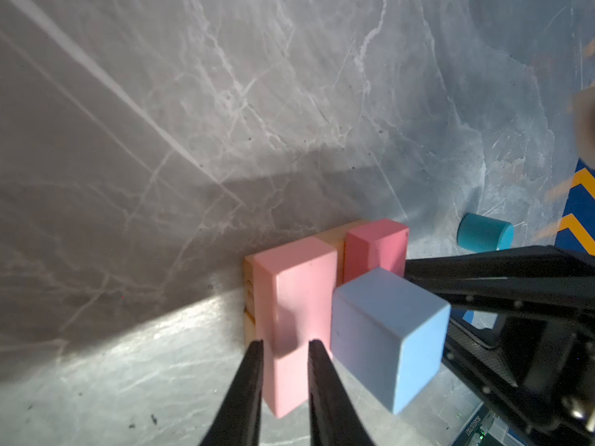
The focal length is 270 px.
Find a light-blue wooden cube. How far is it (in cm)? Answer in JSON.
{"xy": [385, 333], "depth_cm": 8.6}
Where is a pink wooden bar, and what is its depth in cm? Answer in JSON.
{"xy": [294, 295], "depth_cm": 9.5}
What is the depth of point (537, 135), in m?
0.30
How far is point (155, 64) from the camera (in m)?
0.08
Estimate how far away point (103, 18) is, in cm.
7.2
